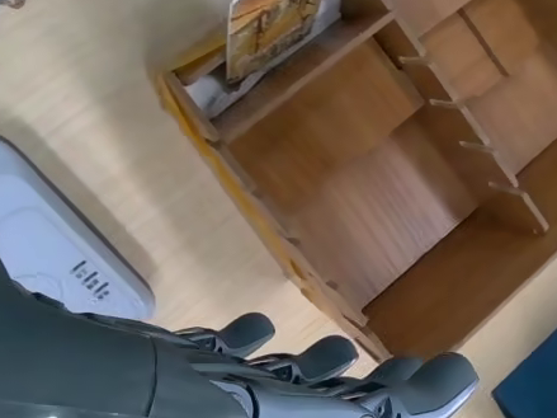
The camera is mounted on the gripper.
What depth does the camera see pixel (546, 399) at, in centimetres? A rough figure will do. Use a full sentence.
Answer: Relative to the camera, pixel (546, 399) sits at a depth of 46 centimetres.
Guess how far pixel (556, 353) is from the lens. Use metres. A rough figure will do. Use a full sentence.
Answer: Along the camera's viewing axis, pixel (556, 353) is 0.47 metres out.
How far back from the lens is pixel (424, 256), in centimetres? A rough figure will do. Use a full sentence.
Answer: Pixel (424, 256) sits 30 centimetres from the camera.
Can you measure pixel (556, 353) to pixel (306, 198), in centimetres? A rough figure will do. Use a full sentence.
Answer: The Euclidean distance from pixel (556, 353) to pixel (306, 198) measures 33 centimetres.
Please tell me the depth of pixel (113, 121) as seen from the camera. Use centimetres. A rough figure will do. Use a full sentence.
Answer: The range from the camera to pixel (113, 121) is 30 centimetres.
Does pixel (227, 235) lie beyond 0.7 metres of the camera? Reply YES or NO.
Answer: NO
